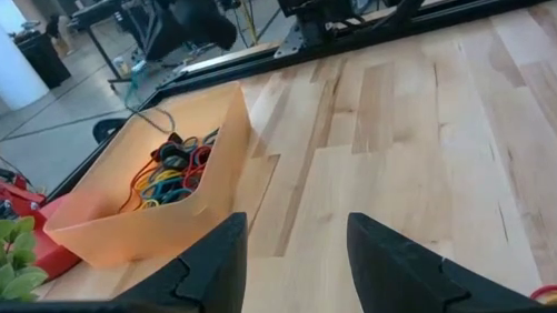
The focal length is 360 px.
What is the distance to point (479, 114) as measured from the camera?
37.0cm

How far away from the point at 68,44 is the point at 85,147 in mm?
2294

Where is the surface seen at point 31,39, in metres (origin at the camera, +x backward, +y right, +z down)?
(-4.546, -3.201, -1.522)

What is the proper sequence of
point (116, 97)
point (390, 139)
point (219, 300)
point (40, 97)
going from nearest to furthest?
point (219, 300), point (390, 139), point (116, 97), point (40, 97)

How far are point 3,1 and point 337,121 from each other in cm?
554.3

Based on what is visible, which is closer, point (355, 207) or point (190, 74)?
point (355, 207)

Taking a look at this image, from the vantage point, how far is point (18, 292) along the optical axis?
0.238 m

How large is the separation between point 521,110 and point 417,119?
9.5 cm

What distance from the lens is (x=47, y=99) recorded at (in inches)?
197.47

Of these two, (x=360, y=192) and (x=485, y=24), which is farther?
(x=485, y=24)

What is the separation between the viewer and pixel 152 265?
1.164 feet

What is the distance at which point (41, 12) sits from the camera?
14.813 feet

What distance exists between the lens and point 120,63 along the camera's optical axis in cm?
459.2

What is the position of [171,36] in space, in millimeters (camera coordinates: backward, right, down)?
(-392, -117, -132)

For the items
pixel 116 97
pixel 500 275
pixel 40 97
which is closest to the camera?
pixel 500 275

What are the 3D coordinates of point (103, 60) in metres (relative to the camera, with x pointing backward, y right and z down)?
(-4.984, -2.457, -1.353)

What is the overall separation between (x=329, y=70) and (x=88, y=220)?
415 millimetres

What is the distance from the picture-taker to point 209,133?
559mm

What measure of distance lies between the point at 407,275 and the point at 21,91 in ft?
19.029

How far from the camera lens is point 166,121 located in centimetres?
56.0

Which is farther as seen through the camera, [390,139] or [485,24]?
[485,24]

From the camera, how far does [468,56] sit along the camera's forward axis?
472mm

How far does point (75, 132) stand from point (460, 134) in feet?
13.599
